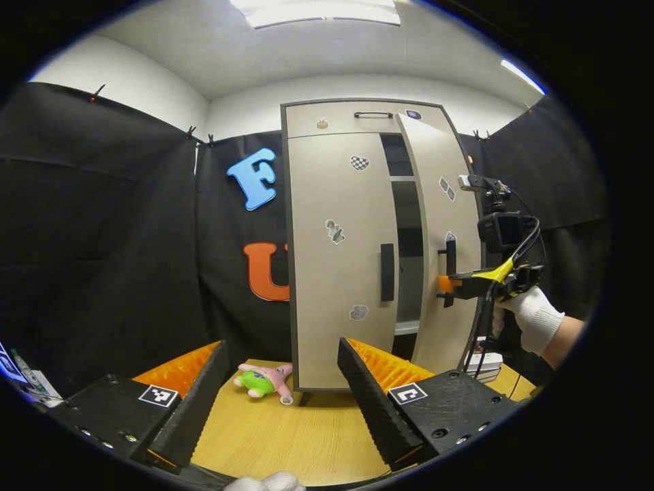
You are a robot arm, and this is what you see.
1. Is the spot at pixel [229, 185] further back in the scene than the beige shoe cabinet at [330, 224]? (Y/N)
Y.
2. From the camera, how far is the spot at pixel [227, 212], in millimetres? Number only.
946
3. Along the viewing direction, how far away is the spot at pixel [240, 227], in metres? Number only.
0.956
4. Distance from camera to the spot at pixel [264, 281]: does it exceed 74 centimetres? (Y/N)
Y.
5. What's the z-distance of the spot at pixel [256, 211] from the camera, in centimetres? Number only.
96.3
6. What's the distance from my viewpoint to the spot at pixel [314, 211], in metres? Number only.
0.500
